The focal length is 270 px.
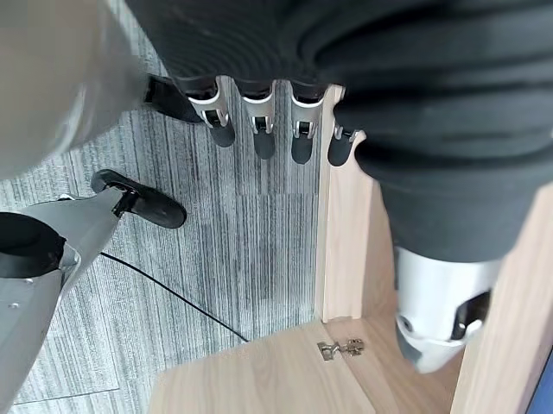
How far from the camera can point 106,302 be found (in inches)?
24.55

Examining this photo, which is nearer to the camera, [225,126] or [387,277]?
[225,126]

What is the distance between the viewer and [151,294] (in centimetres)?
64.2

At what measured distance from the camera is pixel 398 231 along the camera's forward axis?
6.9cm

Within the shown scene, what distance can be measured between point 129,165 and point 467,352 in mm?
638

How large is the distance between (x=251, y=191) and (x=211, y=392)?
43.9cm

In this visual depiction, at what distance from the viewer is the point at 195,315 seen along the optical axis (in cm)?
68.0

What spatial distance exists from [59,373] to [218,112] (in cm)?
82.3

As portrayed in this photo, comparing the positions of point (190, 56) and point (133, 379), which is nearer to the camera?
point (190, 56)

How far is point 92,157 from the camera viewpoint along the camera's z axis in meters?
0.545

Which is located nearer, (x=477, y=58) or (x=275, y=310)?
(x=477, y=58)

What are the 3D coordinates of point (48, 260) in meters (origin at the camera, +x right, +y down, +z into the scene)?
(-0.207, 0.035, 0.239)

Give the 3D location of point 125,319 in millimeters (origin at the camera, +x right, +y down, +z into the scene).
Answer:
(-373, 233, 643)

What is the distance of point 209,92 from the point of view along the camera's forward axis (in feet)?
0.393

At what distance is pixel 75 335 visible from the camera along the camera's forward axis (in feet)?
2.060

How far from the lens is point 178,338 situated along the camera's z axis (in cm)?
68.5

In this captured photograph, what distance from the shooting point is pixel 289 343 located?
64.7cm

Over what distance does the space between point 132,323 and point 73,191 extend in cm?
32.8

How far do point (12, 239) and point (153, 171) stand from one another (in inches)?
14.80

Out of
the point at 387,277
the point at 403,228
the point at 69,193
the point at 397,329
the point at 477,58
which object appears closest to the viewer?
the point at 477,58

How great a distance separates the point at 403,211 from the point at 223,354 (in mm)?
706

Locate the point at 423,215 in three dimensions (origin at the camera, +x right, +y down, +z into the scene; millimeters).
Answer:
(31, -1, 60)

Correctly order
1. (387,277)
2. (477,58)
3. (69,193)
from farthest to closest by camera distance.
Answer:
(387,277)
(69,193)
(477,58)
